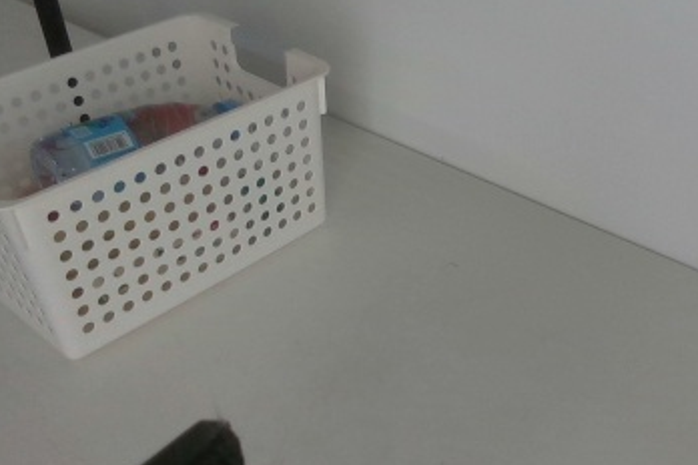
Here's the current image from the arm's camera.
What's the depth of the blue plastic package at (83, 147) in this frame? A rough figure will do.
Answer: 67 centimeters
